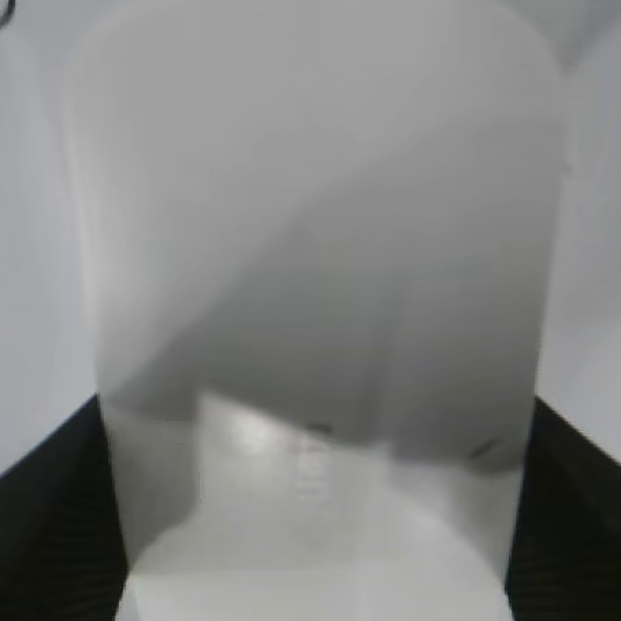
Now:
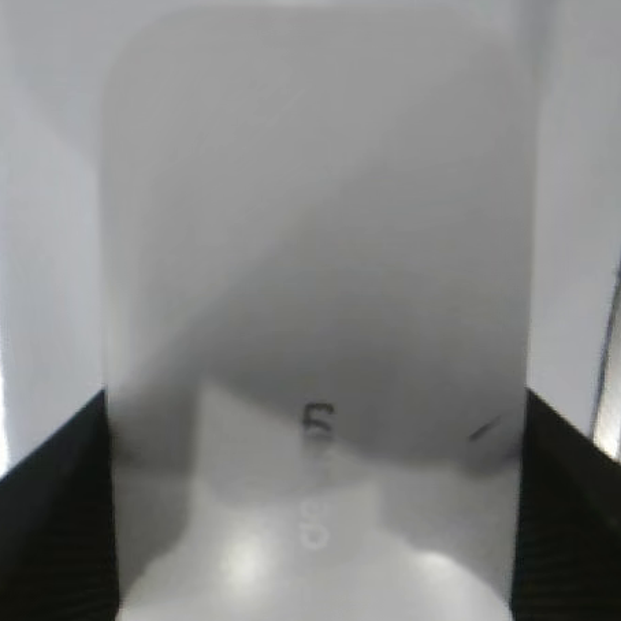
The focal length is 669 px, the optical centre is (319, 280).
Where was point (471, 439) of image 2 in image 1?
moved
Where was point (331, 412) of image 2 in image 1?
moved
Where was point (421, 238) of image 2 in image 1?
out of view
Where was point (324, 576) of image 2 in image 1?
out of view
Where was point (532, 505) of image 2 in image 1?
on the gripper
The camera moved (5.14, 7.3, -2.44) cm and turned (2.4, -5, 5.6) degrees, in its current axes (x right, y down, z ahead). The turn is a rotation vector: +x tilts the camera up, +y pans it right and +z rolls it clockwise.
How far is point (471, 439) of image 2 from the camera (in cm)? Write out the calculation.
Same point in image 1: it moved, so can't triangulate
Depth ≈ 9.7 cm
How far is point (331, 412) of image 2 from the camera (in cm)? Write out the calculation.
Same point in image 1: it moved, so can't triangulate
Depth ≈ 9.4 cm
